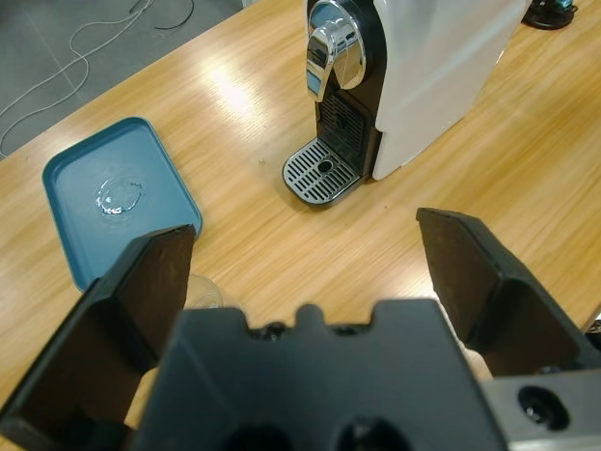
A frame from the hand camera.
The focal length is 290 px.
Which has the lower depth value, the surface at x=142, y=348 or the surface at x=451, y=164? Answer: The surface at x=142, y=348
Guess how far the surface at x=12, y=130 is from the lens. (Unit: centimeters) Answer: Approx. 154.5 cm
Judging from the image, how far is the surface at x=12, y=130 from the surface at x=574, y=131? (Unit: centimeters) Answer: Approx. 226.6 cm
